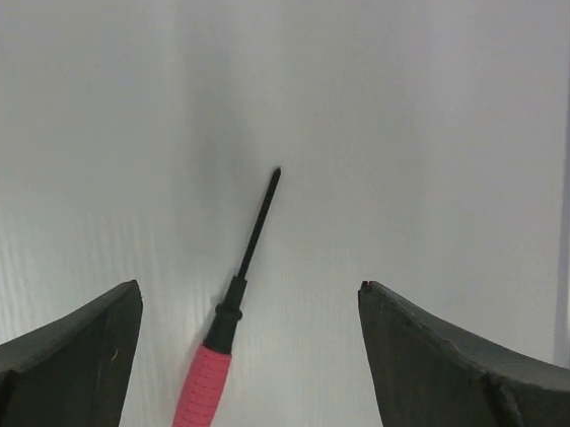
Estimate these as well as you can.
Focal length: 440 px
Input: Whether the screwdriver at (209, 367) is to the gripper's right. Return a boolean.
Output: false
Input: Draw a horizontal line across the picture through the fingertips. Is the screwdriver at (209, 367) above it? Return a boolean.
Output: False.
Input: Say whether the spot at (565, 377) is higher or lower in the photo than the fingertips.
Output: In the photo, the spot at (565, 377) appears lower than the fingertips.
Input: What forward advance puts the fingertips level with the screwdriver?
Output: About 0.02m along the axis.
